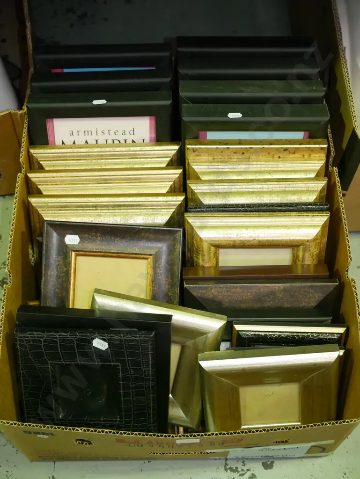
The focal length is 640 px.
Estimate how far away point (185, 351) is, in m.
0.783
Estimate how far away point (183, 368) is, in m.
0.783
